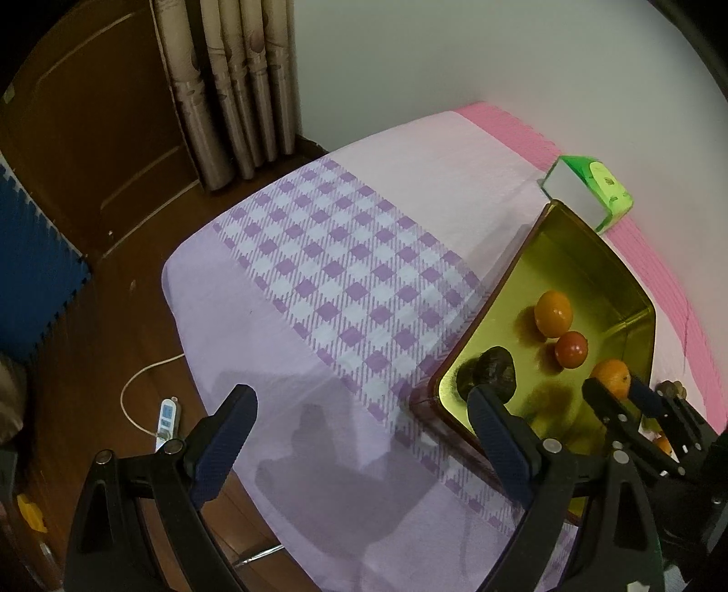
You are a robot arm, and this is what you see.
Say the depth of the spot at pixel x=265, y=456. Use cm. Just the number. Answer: 15.6
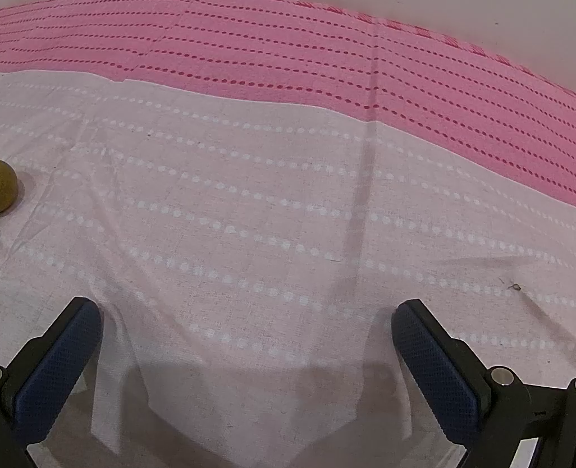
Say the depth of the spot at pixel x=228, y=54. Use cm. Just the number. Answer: 19.6
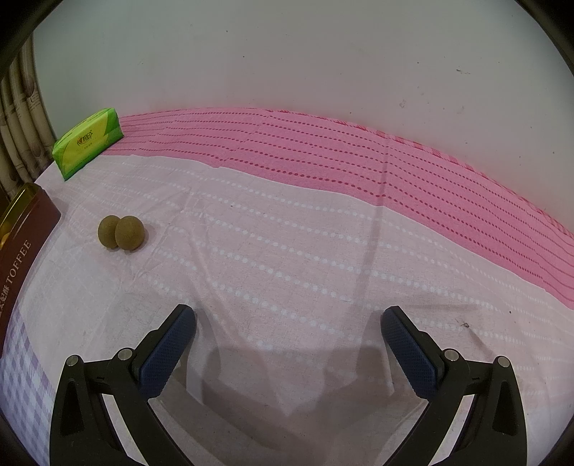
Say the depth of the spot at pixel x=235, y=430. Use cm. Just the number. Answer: 7.5
